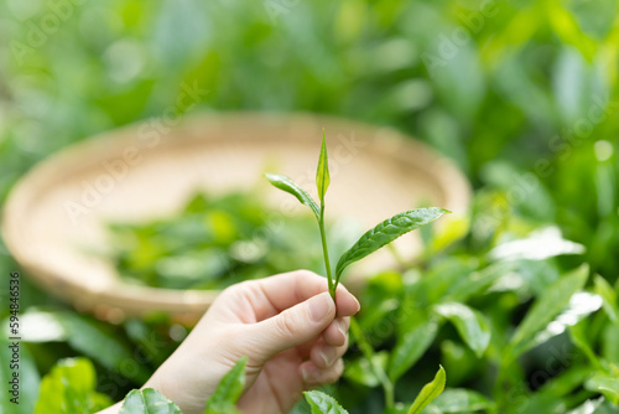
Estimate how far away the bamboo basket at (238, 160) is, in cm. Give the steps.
Edge pixels: (26, 272), (400, 133)
True span ≈ 25.4 cm
Span in pixels = √((400 − 26)² + (272 − 133)²) = 399 px
Focal length ≈ 2290 px
Distance from the camera = focal length × true span ÷ span in pixels = 2290 × 25.4 ÷ 399 = 145.8 cm
